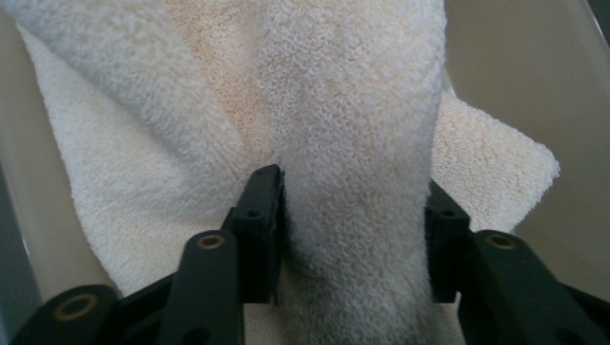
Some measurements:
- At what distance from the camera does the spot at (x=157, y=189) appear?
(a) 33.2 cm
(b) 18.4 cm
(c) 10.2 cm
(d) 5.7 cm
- (c)
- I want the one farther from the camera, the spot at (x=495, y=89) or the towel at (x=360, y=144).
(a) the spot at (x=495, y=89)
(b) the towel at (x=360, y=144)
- (a)
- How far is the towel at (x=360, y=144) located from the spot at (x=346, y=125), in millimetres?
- 6 mm.
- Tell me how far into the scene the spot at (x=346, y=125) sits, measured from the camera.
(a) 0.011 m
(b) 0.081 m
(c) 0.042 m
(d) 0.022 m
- (b)
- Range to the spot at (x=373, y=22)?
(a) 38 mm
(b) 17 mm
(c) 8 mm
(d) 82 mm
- (d)
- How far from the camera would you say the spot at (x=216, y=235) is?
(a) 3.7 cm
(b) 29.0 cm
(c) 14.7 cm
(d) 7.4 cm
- (d)
